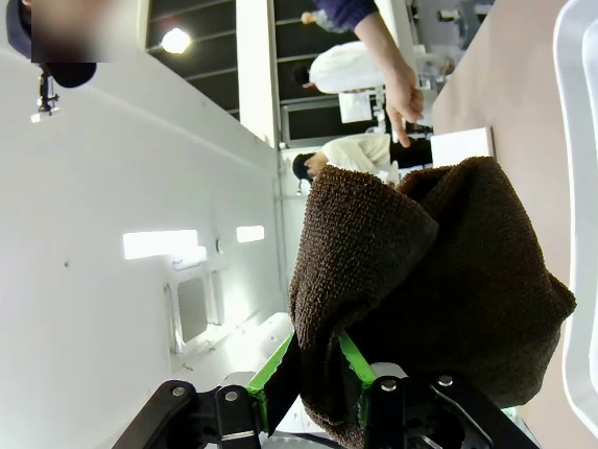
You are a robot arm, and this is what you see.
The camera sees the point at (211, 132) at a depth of 3.9 m.
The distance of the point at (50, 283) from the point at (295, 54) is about 5.6 m.
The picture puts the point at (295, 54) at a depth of 6.1 m.
